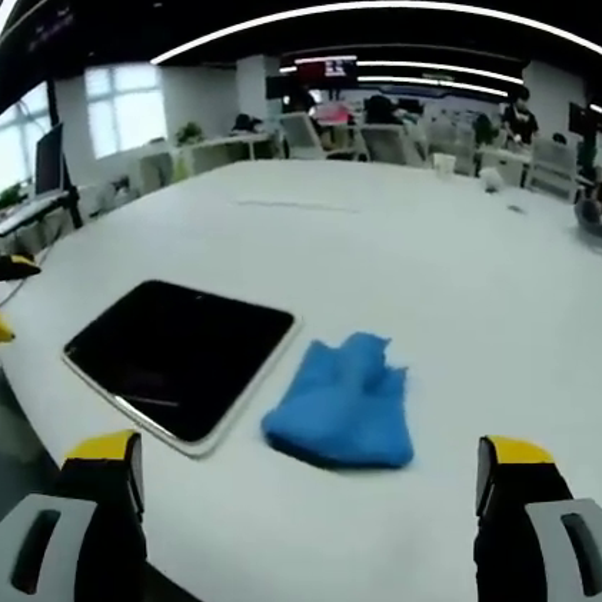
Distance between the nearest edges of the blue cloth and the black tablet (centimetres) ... 3.4
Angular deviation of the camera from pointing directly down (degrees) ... 55
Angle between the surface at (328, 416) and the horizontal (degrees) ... 9
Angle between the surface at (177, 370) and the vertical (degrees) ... 90
